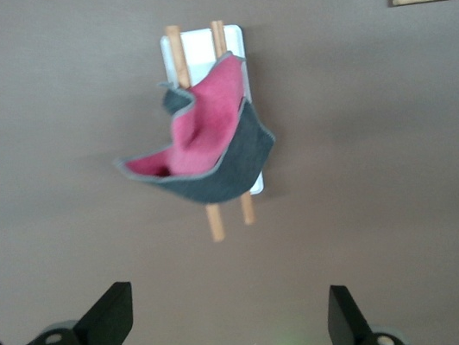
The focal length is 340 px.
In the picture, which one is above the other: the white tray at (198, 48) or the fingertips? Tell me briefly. In the picture, the white tray at (198, 48) is above the fingertips.
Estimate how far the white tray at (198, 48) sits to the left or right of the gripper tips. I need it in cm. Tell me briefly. That's 6 cm left.
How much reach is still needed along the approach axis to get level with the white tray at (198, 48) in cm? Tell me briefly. I'd say 30 cm.
